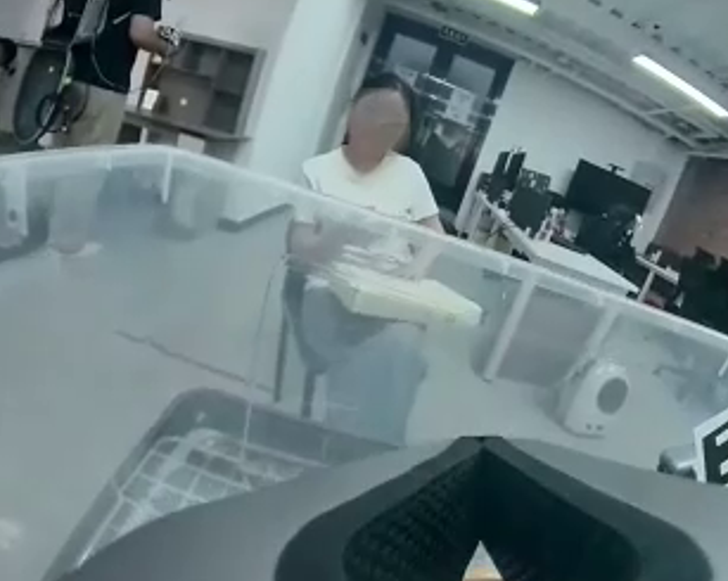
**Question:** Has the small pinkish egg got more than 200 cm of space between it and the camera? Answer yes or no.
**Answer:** small pinkish egg not visible

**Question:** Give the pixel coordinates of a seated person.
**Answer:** [368, 186]

